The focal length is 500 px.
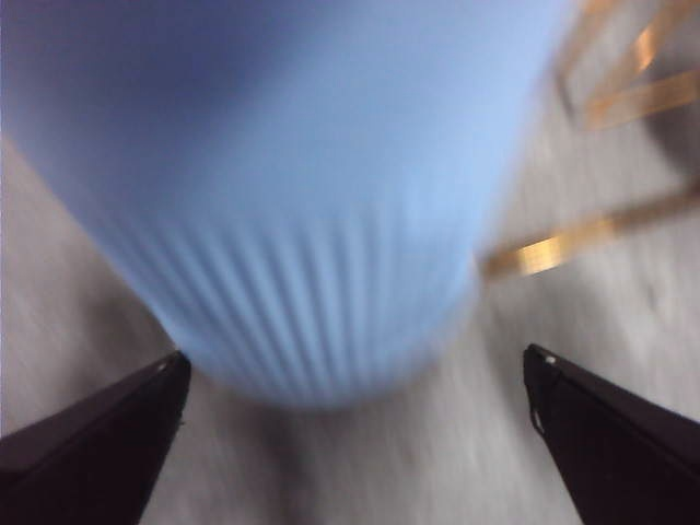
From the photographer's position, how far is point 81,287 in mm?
170

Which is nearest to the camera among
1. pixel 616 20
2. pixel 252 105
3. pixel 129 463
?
pixel 129 463

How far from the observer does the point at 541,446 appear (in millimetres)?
157

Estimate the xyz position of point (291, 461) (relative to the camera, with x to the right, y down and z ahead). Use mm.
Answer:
(-21, 62, 155)

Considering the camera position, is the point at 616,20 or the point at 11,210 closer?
the point at 11,210

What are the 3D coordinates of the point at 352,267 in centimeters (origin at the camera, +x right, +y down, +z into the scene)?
(-0.2, 0.1, 15.1)

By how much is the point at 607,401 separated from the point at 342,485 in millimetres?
87

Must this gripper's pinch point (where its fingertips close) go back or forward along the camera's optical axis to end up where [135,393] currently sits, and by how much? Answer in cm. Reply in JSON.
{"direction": "back", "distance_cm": 2.9}

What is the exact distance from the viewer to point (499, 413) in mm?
159

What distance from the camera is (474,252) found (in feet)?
0.576

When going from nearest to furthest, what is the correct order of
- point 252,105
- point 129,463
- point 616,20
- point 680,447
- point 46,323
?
point 680,447
point 129,463
point 252,105
point 46,323
point 616,20

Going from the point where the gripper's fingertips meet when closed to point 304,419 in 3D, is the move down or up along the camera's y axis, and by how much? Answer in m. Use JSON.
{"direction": "down", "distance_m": 0.023}

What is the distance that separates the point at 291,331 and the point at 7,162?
0.414ft

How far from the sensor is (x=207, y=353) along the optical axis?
16.2 centimetres

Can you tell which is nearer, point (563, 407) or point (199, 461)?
point (563, 407)

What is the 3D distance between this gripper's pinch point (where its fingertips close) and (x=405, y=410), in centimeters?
3.7

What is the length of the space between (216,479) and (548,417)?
100mm

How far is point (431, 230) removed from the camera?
0.164m

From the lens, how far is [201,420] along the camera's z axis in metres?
0.158

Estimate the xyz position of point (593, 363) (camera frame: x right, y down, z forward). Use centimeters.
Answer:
(7.8, 3.3, 16.5)

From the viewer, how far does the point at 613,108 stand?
0.637ft

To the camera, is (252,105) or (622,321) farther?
(622,321)

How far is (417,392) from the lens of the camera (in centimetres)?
16.1

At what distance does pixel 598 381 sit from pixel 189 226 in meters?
0.115

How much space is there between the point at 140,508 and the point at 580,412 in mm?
96

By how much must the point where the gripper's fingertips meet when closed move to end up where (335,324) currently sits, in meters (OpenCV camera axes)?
(-0.007, -0.008, 0.023)

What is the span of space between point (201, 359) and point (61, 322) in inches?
1.92
